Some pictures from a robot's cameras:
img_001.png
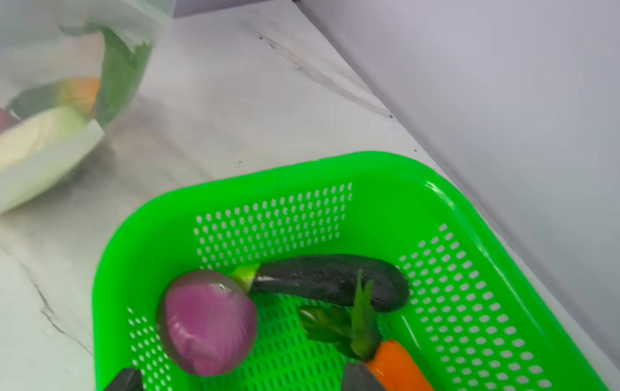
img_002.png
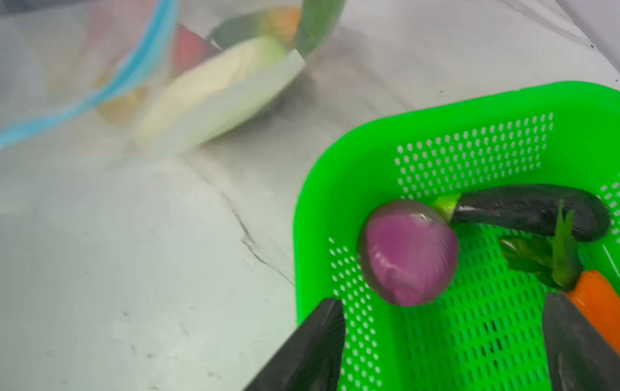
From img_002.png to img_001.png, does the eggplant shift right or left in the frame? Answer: left
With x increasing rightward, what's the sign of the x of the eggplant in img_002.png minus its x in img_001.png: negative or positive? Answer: positive
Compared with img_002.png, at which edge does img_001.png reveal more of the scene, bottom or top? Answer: top
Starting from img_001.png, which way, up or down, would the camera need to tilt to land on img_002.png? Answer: down
